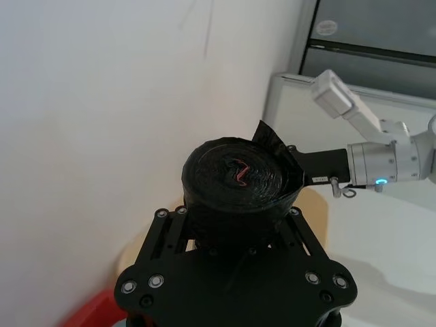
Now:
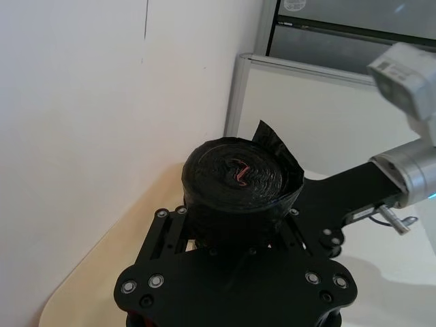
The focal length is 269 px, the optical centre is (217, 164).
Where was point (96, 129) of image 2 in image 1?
[167, 124]
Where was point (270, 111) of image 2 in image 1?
[301, 125]
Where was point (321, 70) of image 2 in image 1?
[350, 88]
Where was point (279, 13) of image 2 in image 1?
[312, 37]
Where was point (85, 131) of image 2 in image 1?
[161, 124]
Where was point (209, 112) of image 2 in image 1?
[245, 123]
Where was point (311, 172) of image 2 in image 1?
hidden
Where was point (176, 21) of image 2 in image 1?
[226, 46]
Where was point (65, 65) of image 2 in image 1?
[157, 77]
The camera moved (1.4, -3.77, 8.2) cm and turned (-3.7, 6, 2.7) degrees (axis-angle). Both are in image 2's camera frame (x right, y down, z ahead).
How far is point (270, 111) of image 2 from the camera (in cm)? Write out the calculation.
Match in image 1: (301, 125)
Lens distortion: small
Without the rotation = (301, 125) rotated by (3.7, -6, -2.7) degrees = (269, 105)
Parallax in y = 105 - 111 = -6 px, too small to triangulate
Estimated depth: about 83.5 cm
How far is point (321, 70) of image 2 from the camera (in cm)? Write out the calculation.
Match in image 1: (350, 88)
Lens distortion: small
Without the rotation = (350, 88) rotated by (3.7, -6, -2.7) degrees = (315, 67)
Parallax in x = 315 - 321 = -6 px, too small to triangulate
Estimated depth: about 73.0 cm
